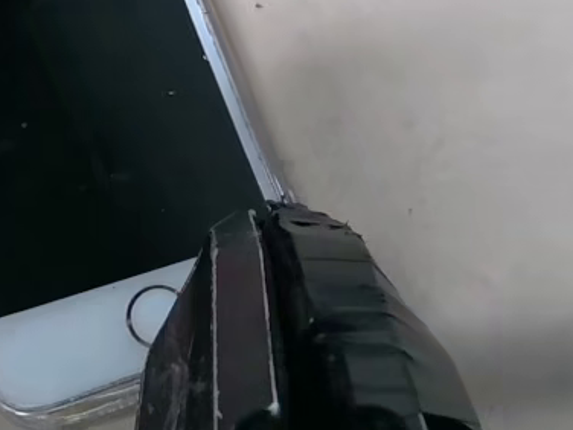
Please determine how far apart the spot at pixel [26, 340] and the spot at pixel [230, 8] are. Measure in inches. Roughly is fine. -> 3 in.
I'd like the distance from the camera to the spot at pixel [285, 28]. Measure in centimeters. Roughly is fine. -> 12 cm.
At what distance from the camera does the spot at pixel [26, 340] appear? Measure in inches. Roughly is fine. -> 4 in.
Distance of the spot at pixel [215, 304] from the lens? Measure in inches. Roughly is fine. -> 3 in.
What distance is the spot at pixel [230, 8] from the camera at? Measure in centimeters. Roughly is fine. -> 12 cm.
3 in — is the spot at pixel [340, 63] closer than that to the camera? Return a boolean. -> False
